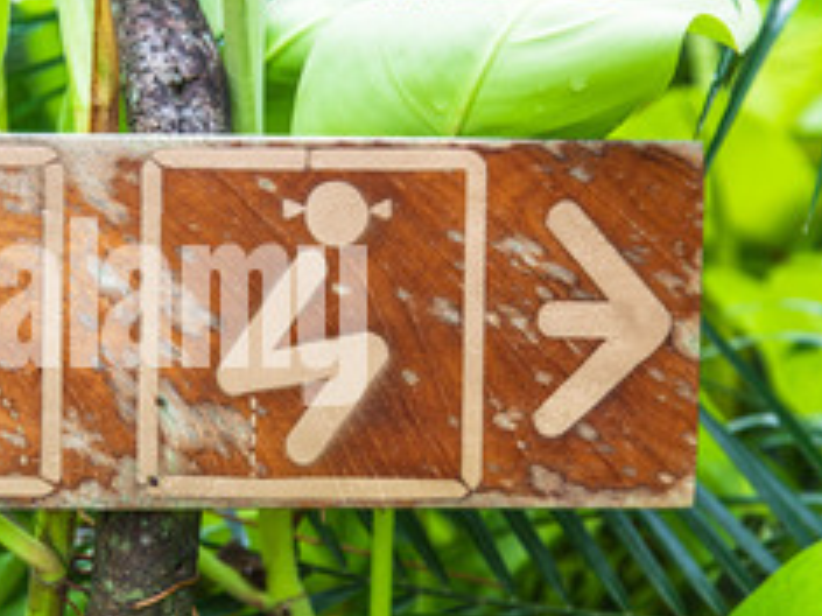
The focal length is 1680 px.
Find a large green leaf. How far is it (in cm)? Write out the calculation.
Pixel: (512, 57)
Opposite edges: (299, 92), (757, 19)
Size in pixels = √((757 - 299)² + (92 - 19)²) = 464 px
Real size ≈ 21.1 cm
Distance from the camera = focal length · real size / size in pixels = 1680 · 21.1 / 464 = 76.4 cm
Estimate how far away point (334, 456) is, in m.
0.769
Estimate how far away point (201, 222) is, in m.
0.762
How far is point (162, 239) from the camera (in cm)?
76.1
